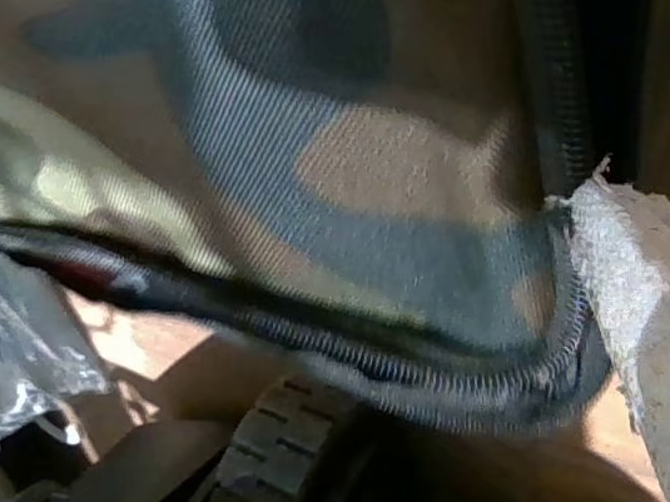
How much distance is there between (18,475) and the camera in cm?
82.7

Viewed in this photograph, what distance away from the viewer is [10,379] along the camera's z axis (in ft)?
2.374

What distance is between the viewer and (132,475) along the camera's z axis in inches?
20.18

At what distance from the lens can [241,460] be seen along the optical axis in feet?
1.452
